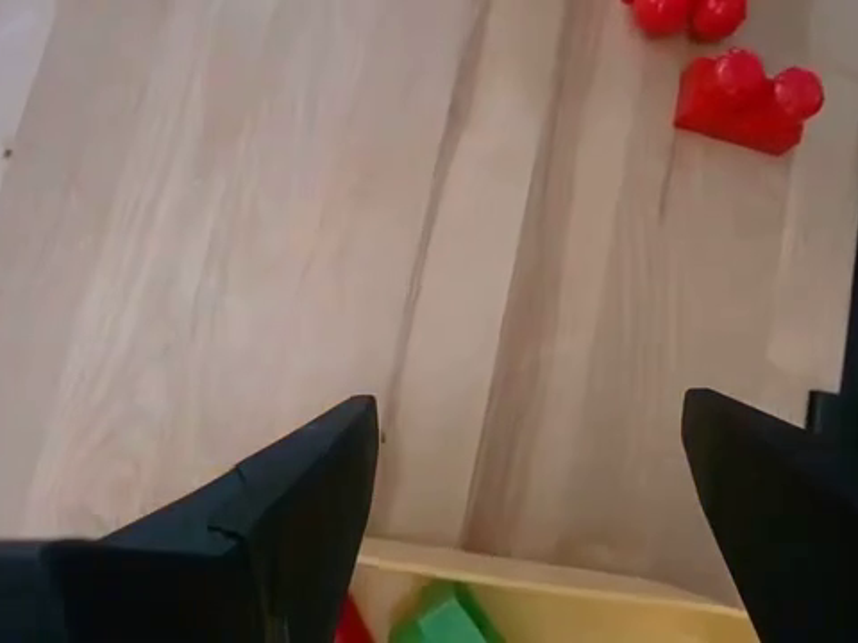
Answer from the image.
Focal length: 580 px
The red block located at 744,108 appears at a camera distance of 28.5cm.
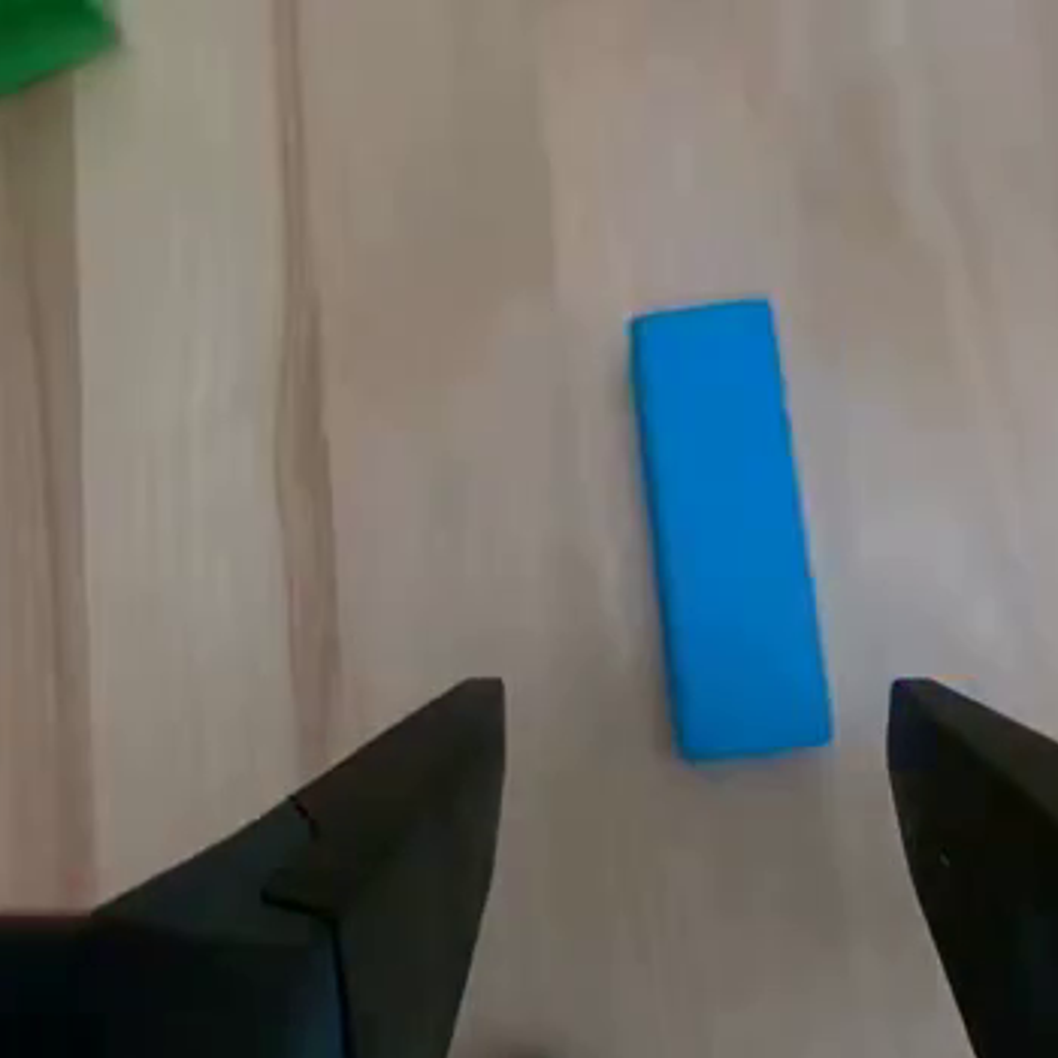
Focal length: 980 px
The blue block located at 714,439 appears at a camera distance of 16.4cm.
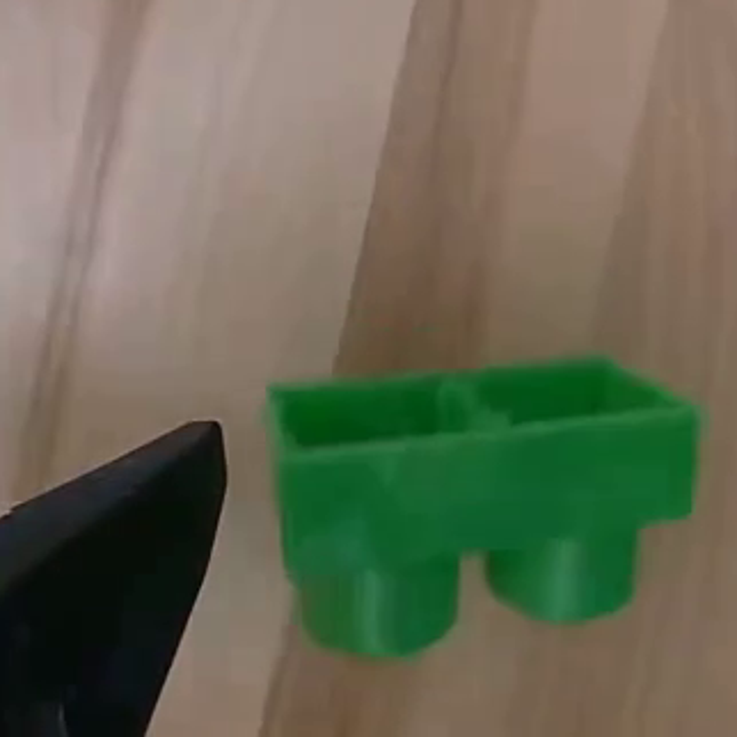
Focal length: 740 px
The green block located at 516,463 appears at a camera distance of 10.5cm.
